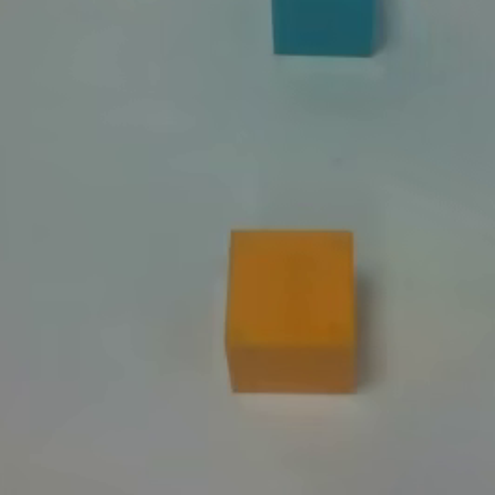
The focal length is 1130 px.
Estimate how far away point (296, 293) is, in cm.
32.2
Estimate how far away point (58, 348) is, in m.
0.34
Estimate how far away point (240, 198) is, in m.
0.38
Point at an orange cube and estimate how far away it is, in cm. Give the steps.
Pixel: (291, 289)
Opposite edges: (291, 231), (291, 391)
Apparent size = 391 - 231 = 160 px
Actual size ~ 4.7 cm
Distance from the camera = focal length * actual size / apparent size = 1130 * 4.7 / 160 = 33.2 cm
